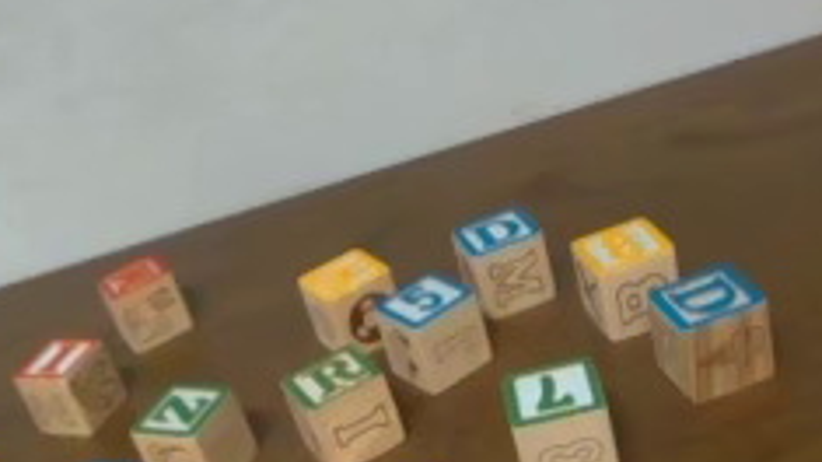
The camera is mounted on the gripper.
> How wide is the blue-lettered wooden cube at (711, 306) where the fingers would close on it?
3.8cm
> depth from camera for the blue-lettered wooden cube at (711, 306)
37.1cm
